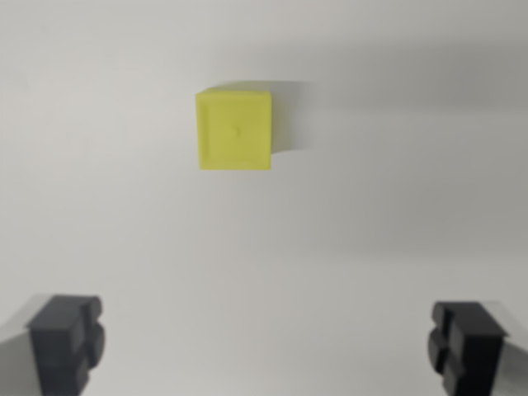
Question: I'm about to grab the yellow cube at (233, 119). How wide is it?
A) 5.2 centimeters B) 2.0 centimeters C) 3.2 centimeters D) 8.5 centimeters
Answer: A)

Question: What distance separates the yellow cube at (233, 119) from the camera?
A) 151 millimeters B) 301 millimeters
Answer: B)

